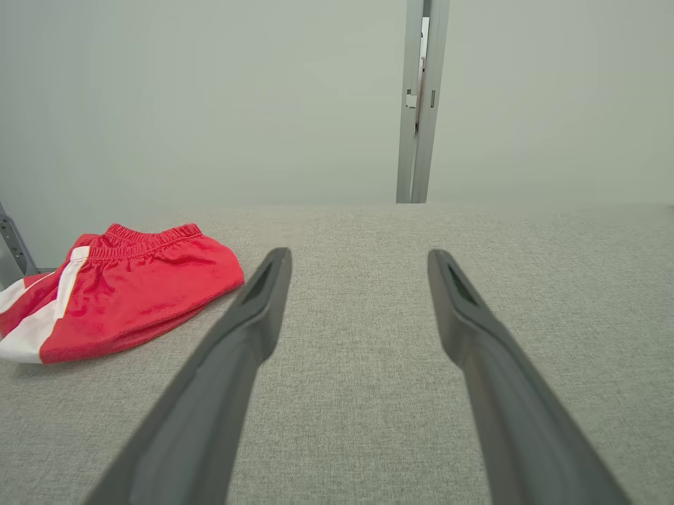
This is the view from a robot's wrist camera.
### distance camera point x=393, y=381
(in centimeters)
The camera is 24.3 centimeters from point x=393, y=381.

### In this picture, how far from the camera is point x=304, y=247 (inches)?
Roughly 15.5 inches.

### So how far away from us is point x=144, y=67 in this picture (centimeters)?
Roughly 68.7 centimeters from the viewpoint.

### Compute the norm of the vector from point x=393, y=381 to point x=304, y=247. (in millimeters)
That's roughly 195 millimeters.

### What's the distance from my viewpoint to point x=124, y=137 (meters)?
It's about 0.762 meters away.

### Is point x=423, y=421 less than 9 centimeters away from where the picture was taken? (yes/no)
No.

